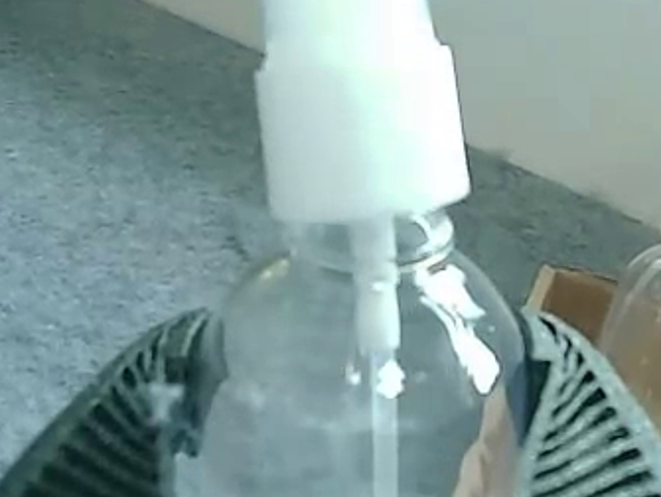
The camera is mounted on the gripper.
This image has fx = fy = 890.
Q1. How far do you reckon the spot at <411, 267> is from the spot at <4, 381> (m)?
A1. 0.252 m

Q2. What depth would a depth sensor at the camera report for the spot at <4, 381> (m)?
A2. 0.316 m

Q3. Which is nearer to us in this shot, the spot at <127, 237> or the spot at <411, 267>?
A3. the spot at <411, 267>

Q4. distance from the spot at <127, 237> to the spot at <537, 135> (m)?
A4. 0.242 m

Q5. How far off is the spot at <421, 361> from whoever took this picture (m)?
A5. 0.098 m

